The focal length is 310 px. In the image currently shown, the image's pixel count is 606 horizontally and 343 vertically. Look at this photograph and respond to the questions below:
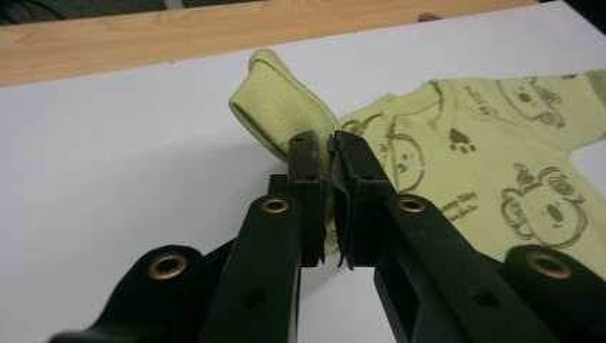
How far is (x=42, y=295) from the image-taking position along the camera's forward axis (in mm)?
176

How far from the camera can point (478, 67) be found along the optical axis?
36.1cm

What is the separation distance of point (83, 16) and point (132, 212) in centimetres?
136.2

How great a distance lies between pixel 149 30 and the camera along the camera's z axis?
320 mm

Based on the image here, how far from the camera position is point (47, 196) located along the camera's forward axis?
20.2 centimetres

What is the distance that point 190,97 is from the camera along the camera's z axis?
0.264 metres

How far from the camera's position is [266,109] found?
13.4 cm

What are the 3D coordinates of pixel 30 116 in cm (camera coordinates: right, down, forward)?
(-20.2, -4.1, 22.9)

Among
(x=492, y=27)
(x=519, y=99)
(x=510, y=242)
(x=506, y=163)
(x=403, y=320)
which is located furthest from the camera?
(x=492, y=27)

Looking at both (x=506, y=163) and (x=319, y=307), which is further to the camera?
(x=506, y=163)

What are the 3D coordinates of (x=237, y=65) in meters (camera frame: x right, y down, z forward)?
(-0.061, -0.101, 0.292)

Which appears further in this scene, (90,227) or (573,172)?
(573,172)

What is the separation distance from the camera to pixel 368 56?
0.333 metres

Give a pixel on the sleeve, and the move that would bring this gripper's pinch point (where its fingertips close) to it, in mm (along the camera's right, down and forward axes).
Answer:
[286, 113], offset (-17, -27, 25)

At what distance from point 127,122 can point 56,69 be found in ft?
0.332

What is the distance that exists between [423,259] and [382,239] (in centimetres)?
2.6

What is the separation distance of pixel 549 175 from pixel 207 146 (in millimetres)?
313

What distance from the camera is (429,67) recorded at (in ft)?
1.125
